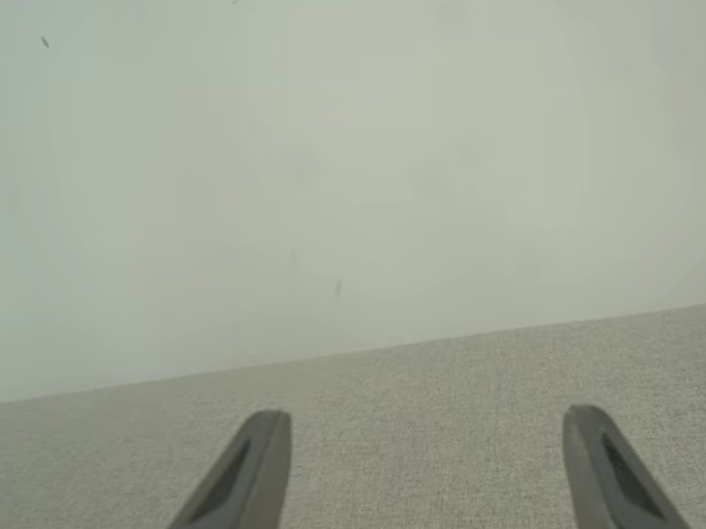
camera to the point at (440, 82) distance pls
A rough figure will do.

I'd estimate 59 centimetres.

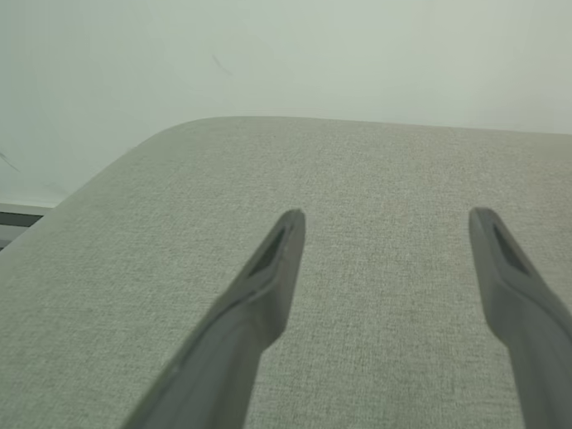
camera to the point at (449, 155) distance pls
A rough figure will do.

I'd estimate 37 centimetres.

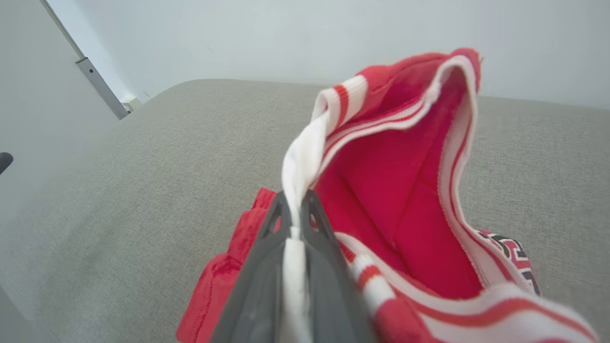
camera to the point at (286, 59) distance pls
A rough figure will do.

I'd estimate 66 centimetres.

